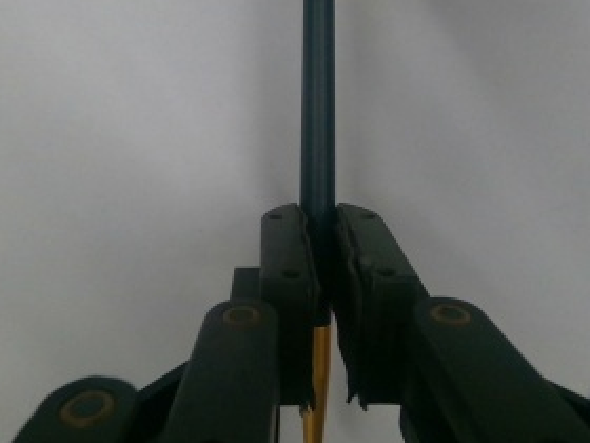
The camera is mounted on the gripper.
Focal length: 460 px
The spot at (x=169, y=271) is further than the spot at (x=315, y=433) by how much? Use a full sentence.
Relative to the camera, the spot at (x=169, y=271) is deeper than the spot at (x=315, y=433) by 2.7 cm.
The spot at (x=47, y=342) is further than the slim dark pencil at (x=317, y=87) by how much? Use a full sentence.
Relative to the camera, the spot at (x=47, y=342) is deeper than the slim dark pencil at (x=317, y=87) by 4.4 cm.
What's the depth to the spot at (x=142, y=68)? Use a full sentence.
The distance from the camera to the spot at (x=142, y=68) is 11.6 cm.
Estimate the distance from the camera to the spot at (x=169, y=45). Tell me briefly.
The depth of the spot at (x=169, y=45) is 11.6 cm.
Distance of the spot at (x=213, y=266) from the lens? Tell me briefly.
The depth at the spot at (x=213, y=266) is 12.7 cm.
